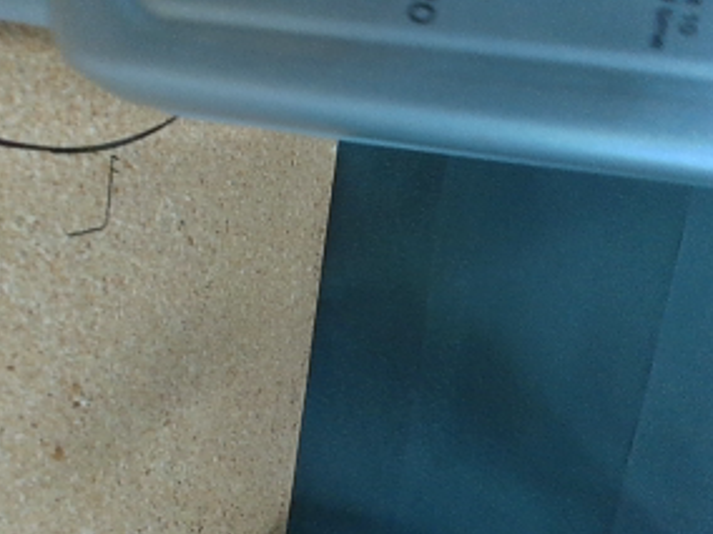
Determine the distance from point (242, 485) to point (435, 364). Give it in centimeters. 13 centimeters
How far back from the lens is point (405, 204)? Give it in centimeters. 44 centimeters
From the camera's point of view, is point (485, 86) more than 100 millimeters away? No
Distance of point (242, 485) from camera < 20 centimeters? No
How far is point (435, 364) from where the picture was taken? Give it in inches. 18 inches
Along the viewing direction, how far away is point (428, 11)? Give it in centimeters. 8 centimeters
